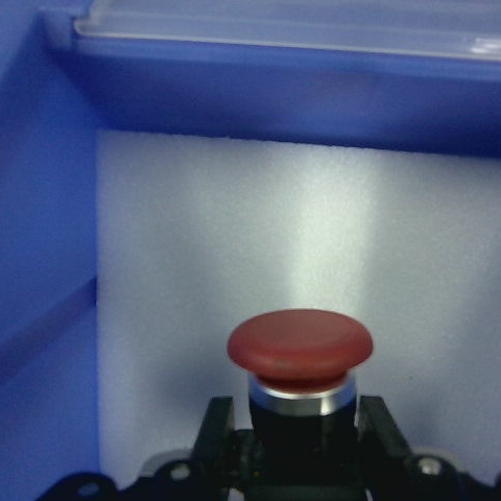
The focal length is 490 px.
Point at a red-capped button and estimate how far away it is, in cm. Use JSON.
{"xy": [294, 349], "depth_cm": 13.3}
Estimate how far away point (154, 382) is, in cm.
19.0
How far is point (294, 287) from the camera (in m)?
0.18
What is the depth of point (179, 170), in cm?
17.2
